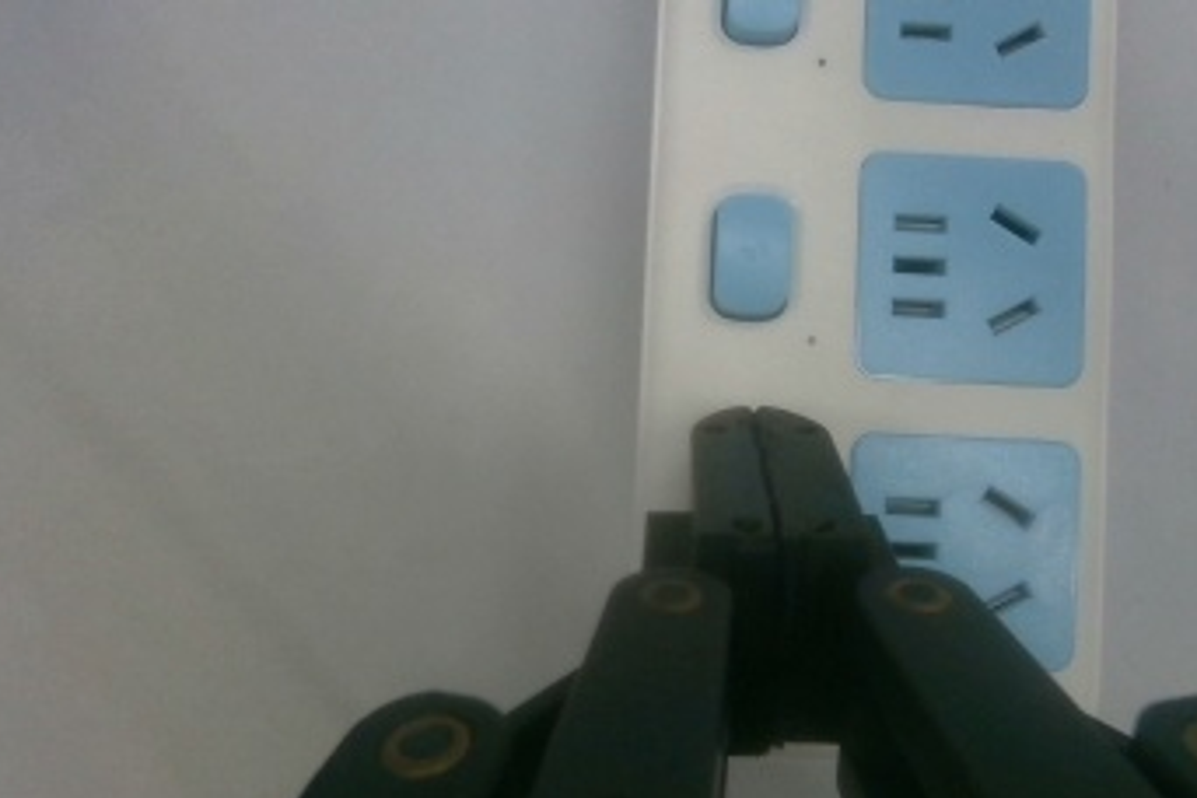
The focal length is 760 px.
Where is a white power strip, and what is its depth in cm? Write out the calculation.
Position in the image: (880, 285)
Opposite edges: (645, 341), (1107, 355)
Span in the image = sqrt((1107 - 645)^2 + (355 - 341)^2) = 462 px
Physical span: about 7.0 cm
Depth = focal length * physical span / span in the image = 760 * 7.0 / 462 = 11.5 cm
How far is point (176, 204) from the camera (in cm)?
14.2
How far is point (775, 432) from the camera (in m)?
0.092
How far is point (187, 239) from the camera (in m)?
0.142
